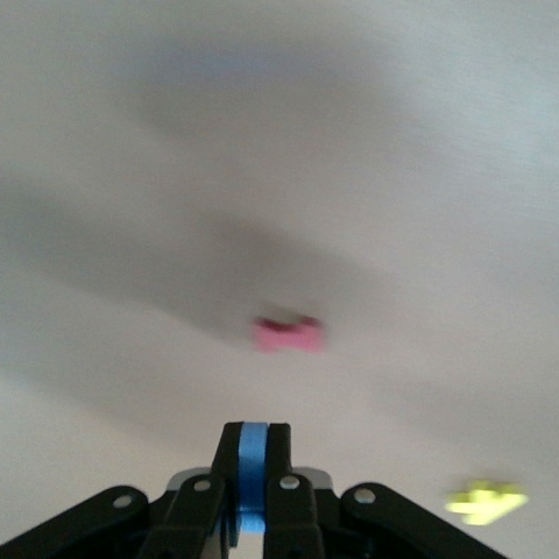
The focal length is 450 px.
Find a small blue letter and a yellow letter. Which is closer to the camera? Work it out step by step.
Small blue letter: pixel (249, 462), depth: about 13.0 cm
Yellow letter: pixel (486, 503), depth: about 25.1 cm
Comparison: 13.0 < 25.1
Answer: small blue letter
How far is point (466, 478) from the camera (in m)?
0.246
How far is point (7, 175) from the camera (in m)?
0.215
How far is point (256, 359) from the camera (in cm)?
23.6
